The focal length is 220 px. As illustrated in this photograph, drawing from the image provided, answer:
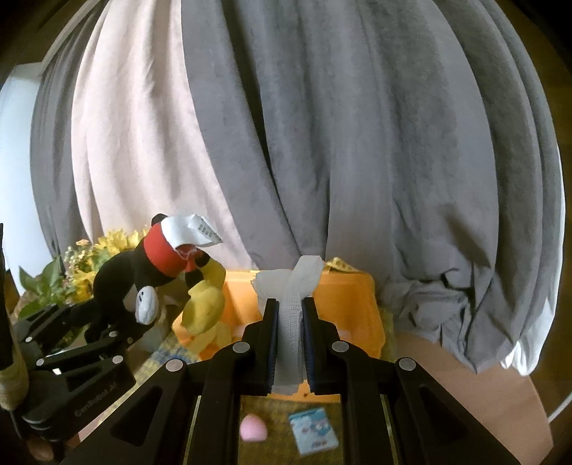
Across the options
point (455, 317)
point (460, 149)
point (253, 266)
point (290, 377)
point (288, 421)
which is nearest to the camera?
point (290, 377)

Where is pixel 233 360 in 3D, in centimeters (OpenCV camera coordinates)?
(-1.9, 3.8, 6.5)

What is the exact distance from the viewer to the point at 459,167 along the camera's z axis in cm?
23.6

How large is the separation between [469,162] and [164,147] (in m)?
0.549

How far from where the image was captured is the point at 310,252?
0.424m

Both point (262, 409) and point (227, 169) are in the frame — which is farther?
point (227, 169)

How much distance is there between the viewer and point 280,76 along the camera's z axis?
275 millimetres

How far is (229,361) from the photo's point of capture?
0.064 m

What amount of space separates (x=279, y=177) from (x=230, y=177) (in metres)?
0.089

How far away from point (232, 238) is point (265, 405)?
366mm

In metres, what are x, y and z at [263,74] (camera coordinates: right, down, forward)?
(-0.041, -0.280, 0.277)

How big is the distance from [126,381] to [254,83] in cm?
41.8

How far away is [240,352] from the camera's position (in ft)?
0.230

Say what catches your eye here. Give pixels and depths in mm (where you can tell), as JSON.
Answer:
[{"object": "small blue packet", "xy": [314, 431], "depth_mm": 216}, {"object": "white gauze cloth", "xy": [291, 304]}, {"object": "orange basket", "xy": [343, 311], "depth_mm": 413}, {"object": "pink sponge egg", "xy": [253, 427], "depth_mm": 223}]

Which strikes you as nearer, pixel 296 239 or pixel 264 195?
pixel 264 195

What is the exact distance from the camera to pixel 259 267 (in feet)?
1.760

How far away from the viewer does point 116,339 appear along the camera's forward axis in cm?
9.3

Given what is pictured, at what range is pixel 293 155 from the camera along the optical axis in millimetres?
336
